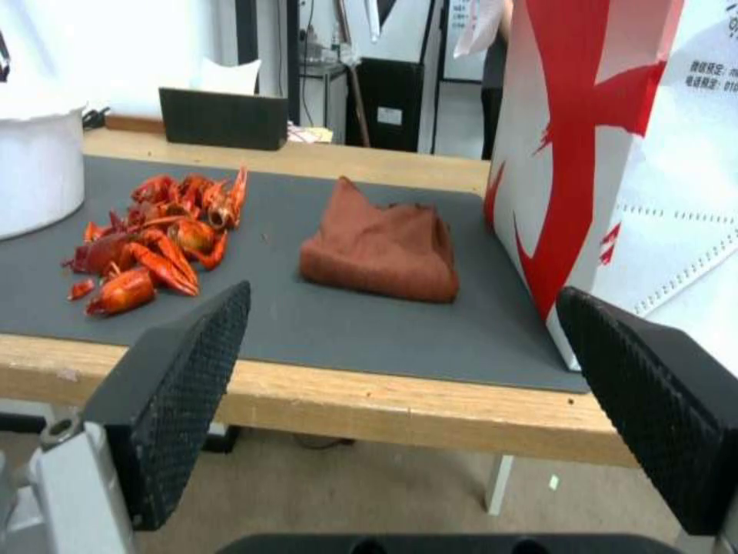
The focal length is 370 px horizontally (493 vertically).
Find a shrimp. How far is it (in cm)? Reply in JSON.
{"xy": [154, 238], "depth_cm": 33.5}
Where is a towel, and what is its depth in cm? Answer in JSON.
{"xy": [380, 250], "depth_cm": 37.5}
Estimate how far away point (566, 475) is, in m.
1.160
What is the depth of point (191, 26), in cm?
84.4
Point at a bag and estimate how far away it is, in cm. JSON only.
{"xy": [607, 155], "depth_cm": 24.8}
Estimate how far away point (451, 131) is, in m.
2.578
